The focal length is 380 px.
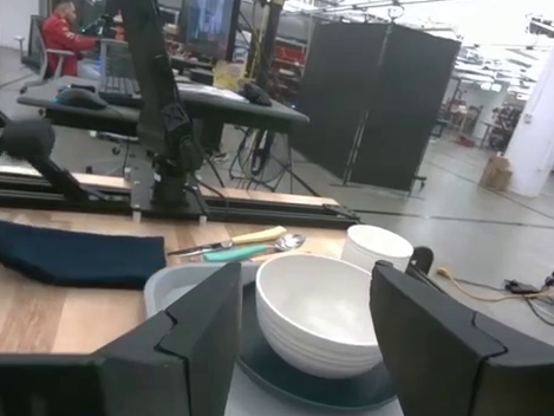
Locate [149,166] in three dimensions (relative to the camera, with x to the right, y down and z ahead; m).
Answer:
(-0.252, -0.083, 0.754)

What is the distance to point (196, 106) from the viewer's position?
106.9cm

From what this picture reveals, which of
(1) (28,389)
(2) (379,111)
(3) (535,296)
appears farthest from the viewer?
(2) (379,111)

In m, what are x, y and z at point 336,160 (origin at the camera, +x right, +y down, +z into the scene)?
(0.648, -0.525, 4.241)

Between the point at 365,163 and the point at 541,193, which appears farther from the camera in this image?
the point at 541,193

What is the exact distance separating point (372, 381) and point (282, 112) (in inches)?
36.19

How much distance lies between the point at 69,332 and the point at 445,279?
106.54 inches

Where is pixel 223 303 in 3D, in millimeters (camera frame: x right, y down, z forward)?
(-11, 20, 79)

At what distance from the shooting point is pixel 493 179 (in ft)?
16.458

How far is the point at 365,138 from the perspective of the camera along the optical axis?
4.004m

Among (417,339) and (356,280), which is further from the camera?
(356,280)

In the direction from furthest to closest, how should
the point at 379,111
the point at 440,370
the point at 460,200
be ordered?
the point at 460,200 > the point at 379,111 > the point at 440,370

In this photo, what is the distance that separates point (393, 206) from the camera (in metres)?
3.824

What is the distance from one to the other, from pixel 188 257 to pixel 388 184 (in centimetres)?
391.9

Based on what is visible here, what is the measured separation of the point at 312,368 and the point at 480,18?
5502 mm

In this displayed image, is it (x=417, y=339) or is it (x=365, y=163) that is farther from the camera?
(x=365, y=163)

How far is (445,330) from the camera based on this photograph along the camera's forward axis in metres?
0.068

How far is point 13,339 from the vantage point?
332 mm

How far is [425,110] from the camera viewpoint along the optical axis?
12.892 feet

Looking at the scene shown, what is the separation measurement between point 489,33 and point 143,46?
5386 millimetres

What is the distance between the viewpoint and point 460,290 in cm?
254.6

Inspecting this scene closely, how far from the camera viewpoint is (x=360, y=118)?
12.841 ft

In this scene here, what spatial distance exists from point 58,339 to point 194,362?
1.155 feet
